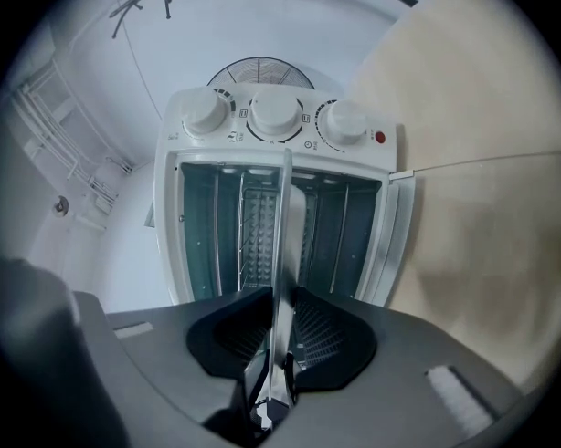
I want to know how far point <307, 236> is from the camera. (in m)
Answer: It's about 0.372 metres away.
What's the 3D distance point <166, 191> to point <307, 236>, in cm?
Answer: About 32.5 centimetres apart.
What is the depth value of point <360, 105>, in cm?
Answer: Approximately 9.8 centimetres.
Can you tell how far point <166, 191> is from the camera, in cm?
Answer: Roughly 11.1 centimetres from the viewpoint.
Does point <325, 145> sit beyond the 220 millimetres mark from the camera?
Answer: No
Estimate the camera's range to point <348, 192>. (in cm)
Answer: 18.2 centimetres from the camera.
